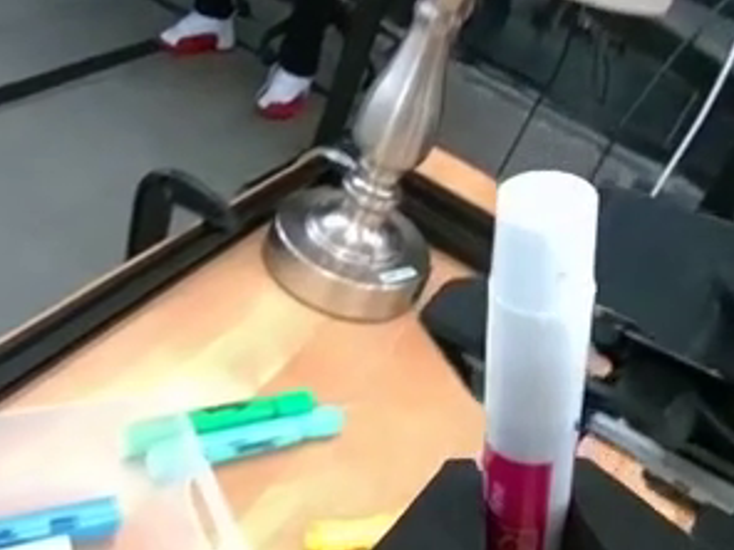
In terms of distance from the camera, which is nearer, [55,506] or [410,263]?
[55,506]

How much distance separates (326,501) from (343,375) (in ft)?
0.37

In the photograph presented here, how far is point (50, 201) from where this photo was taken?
2039mm

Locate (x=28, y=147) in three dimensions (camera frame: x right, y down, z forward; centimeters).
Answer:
(-87.7, -32.8, 219.1)

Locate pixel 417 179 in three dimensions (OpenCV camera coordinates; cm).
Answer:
(5.1, -9.1, 78.5)

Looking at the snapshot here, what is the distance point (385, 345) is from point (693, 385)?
1.284 feet

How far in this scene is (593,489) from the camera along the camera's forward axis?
0.09 metres

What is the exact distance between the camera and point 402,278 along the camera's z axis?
622mm

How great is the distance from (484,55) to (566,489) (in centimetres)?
347.9

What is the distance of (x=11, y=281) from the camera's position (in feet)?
5.86

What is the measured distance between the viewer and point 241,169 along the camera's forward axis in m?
2.41

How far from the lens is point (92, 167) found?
2204mm

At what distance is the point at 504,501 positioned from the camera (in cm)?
8.5

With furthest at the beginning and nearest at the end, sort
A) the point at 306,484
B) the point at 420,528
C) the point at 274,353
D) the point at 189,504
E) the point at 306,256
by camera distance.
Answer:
the point at 306,256 > the point at 274,353 > the point at 306,484 > the point at 189,504 > the point at 420,528

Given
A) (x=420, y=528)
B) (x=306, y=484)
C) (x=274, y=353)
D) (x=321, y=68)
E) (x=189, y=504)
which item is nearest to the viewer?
(x=420, y=528)

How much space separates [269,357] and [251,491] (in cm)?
11.6

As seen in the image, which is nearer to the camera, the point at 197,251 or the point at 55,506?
the point at 55,506

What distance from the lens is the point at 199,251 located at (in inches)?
23.89

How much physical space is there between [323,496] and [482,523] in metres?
0.41

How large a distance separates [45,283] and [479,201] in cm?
129.1

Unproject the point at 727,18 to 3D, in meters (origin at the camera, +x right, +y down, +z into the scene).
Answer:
(0.523, -0.371, 1.159)

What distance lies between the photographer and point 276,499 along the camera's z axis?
18.16 inches

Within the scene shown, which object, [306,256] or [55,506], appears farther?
[306,256]
